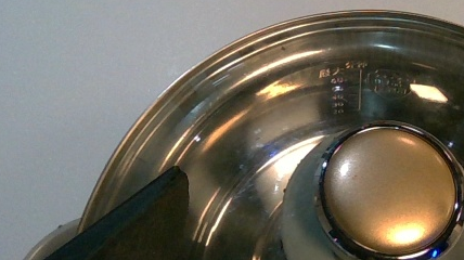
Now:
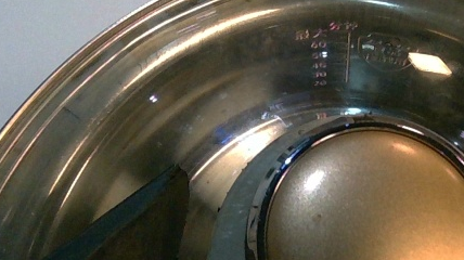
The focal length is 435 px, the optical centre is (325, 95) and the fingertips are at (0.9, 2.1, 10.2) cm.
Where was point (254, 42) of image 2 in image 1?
[288, 80]
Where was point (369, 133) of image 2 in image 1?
[383, 131]
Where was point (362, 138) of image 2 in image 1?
[379, 133]
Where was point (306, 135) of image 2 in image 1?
[342, 136]
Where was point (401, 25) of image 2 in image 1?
[401, 63]
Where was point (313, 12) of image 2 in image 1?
[333, 55]
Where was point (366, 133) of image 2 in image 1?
[381, 130]
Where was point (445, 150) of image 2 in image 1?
[430, 139]
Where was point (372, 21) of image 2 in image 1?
[378, 60]
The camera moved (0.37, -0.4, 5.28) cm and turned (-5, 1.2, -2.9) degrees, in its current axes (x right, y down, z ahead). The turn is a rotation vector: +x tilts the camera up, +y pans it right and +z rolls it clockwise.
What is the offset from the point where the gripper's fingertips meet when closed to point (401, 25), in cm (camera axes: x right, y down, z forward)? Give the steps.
In image 1: (401, 63)
Lens distortion: small
Corrected for the turn = (401, 63) rotated by (5, -1.2, 2.9) degrees = (395, 28)
Shift in x = 395 − 401 = -6 px, too small to triangulate
Depth by eye ≈ 18.6 cm
Right of the camera = (x − centre x) × depth ÷ focal length = (401 − 325) × 18.6 ÷ 435 = 3.2 cm
Down from the camera = (y − centre y) × depth ÷ focal length = (25 − 95) × 18.6 ÷ 435 = -3.0 cm
Offset = (right, down, depth) − fingertips = (3.2, -3.0, 18.6) − (0.9, 2.1, 10.2) = (2.3, -5.1, 8.4) cm
Between the fingers? no
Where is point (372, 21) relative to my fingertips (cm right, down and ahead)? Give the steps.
In image 1: (378, 60)
Lens distortion: small
Corrected for the turn = (378, 60) rotated by (5, -1.2, 2.9) degrees = (372, 24)
Shift in y = 24 − 21 = 3 px, too small to triangulate
Depth by eye ≈ 18.8 cm
Right of the camera = (x − centre x) × depth ÷ focal length = (372 − 325) × 18.8 ÷ 435 = 2.0 cm
Down from the camera = (y − centre y) × depth ÷ focal length = (21 − 95) × 18.8 ÷ 435 = -3.2 cm
Offset = (right, down, depth) − fingertips = (2.0, -3.2, 18.8) − (0.9, 2.1, 10.2) = (1.1, -5.3, 8.6) cm
Between the fingers? no
